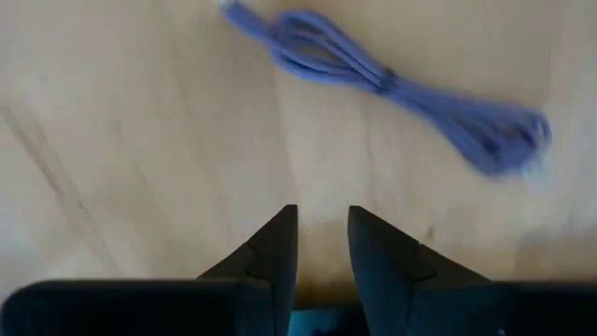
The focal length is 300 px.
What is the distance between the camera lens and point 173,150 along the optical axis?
17.1 centimetres

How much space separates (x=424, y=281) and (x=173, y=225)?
0.561 ft

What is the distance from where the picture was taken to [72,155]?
0.173 m

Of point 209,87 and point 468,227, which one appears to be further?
point 468,227

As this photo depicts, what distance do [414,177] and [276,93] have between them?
0.303 feet

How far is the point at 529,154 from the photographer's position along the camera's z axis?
0.522 ft

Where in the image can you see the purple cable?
[392,79]

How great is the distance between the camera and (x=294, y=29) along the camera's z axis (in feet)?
0.451

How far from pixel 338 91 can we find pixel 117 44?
0.112 m

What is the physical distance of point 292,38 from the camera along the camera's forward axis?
139 millimetres

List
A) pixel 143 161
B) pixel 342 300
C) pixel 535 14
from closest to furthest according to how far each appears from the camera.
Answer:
pixel 535 14, pixel 143 161, pixel 342 300

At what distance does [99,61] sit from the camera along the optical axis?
0.496 feet

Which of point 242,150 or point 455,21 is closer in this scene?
point 455,21

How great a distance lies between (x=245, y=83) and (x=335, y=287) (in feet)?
0.490

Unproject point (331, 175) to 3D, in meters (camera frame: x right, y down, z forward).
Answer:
(0.019, 0.006, 0.176)

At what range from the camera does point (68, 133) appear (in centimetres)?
16.8

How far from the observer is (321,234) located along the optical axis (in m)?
0.193

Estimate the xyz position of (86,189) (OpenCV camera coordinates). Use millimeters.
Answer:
(-130, 14, 183)
